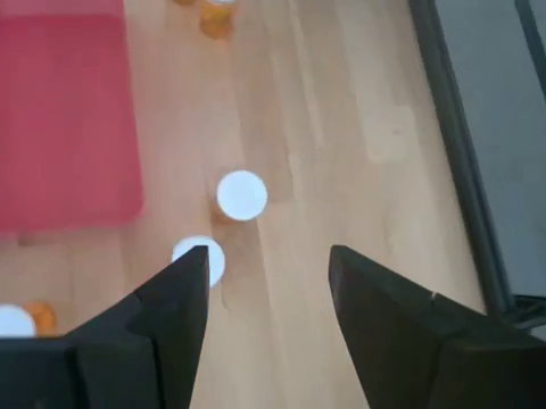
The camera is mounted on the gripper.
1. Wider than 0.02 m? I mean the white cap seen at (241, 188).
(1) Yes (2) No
(1) Yes
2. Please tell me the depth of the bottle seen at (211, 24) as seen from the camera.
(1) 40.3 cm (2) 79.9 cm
(1) 40.3 cm
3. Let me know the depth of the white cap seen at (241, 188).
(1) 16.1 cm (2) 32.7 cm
(2) 32.7 cm
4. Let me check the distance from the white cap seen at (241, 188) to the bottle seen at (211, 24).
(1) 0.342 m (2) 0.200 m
(2) 0.200 m
